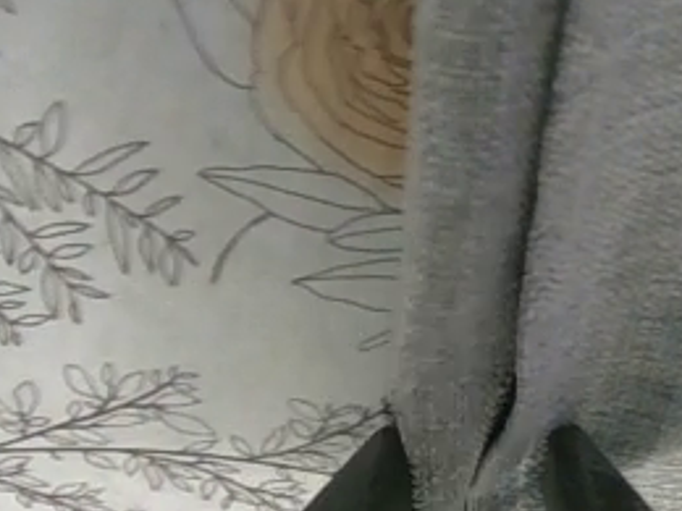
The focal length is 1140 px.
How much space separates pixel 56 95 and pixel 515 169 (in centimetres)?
4.7

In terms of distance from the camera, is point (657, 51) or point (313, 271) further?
point (313, 271)

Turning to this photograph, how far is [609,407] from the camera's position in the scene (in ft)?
0.458

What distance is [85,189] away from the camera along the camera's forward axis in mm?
127

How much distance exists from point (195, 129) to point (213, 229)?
0.50 inches

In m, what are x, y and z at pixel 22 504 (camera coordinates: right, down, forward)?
(-0.043, 0.034, 0.159)

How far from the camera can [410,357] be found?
0.132m

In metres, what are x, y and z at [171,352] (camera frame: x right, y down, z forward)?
(-0.020, 0.012, 0.141)

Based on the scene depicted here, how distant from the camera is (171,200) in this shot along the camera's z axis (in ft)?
0.417

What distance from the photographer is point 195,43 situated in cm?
11.6

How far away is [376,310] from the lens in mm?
135

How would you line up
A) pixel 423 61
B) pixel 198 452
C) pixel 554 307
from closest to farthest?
pixel 423 61 → pixel 554 307 → pixel 198 452

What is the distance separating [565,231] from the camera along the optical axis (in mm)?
122

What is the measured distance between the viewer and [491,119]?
112 mm

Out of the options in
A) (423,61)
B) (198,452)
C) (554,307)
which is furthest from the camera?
(198,452)

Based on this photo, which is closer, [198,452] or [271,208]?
[271,208]

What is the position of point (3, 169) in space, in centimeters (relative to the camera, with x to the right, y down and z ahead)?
(-3.5, -0.9, 12.6)

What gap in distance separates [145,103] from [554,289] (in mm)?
48

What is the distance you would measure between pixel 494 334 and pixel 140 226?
0.042 metres

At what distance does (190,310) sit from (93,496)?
0.037m

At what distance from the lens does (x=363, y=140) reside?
0.121 meters
